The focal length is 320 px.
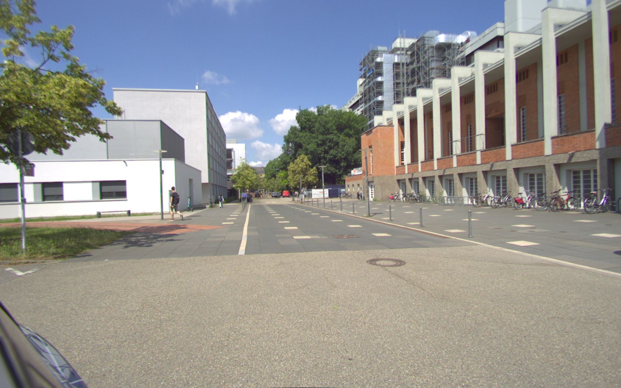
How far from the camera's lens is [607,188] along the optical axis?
16.0 meters

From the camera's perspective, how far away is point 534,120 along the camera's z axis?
22.8 metres

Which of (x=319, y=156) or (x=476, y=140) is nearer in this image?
(x=476, y=140)

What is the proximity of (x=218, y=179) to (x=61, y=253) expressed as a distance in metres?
54.4

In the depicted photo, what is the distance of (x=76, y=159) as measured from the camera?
1098 inches

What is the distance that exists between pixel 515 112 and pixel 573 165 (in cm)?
534

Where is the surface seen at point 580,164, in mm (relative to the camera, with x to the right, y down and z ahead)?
(15080, -1508, 17729)

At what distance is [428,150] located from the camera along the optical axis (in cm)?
3646

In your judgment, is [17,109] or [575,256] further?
[17,109]

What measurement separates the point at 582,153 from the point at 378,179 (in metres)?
22.7

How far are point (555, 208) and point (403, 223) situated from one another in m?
8.80

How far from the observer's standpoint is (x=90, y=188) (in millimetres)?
26239

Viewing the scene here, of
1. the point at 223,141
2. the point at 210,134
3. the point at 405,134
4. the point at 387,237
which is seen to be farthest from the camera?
the point at 223,141

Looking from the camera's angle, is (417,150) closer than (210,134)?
Yes

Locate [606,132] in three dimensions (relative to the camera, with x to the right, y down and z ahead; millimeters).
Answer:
(14791, -2902, 15860)

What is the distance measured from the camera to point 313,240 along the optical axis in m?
10.1

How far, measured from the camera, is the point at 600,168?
16.3 m

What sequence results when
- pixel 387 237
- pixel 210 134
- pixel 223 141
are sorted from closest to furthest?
1. pixel 387 237
2. pixel 210 134
3. pixel 223 141

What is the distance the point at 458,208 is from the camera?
2352 cm

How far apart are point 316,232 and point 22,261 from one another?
27.4 feet

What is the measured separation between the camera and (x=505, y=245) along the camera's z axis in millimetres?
8511

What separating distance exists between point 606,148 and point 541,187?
256 inches

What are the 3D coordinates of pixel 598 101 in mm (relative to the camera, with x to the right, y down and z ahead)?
(16845, -5144, 18551)
